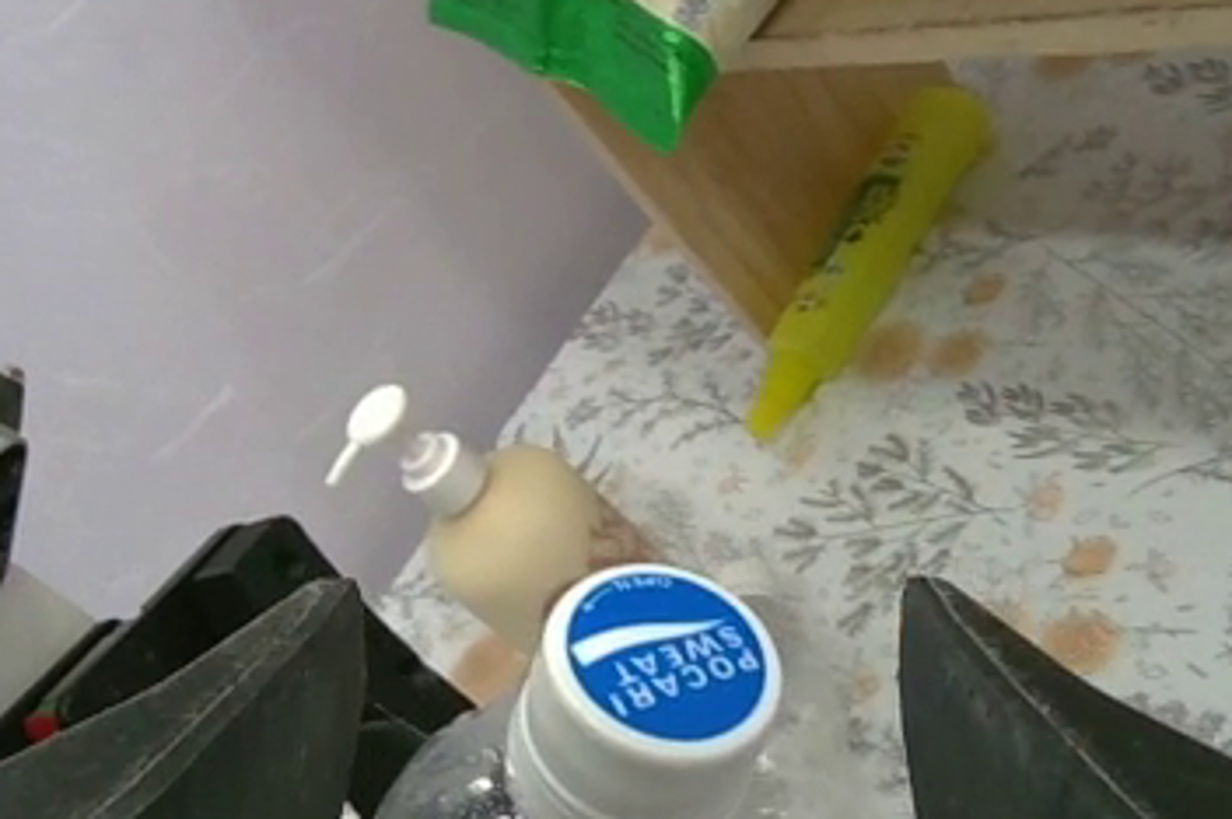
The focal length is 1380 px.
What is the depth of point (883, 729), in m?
0.552
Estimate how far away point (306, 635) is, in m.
0.124
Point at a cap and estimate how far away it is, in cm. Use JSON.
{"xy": [652, 712], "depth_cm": 16.6}
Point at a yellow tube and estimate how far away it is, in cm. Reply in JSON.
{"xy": [869, 250], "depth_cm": 69.1}
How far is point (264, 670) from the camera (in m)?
0.113
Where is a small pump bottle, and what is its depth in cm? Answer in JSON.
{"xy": [484, 512], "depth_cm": 57.4}
